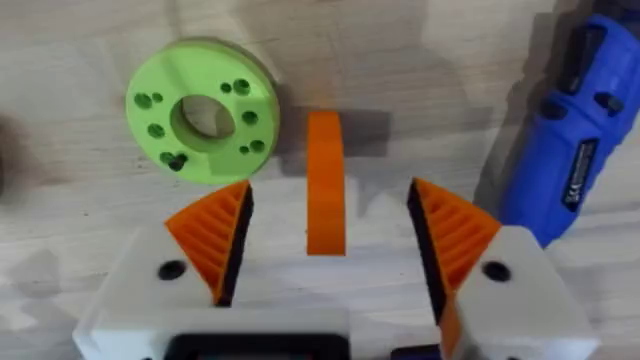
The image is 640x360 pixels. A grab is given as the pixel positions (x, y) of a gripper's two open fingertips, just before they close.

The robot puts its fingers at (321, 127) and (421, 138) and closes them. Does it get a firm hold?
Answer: No

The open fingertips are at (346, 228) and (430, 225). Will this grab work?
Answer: No

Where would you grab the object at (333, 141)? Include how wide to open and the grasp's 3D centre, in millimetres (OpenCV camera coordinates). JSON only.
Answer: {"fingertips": [[287, 189], [365, 186]], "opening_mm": 41, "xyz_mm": [1, 7, 195]}

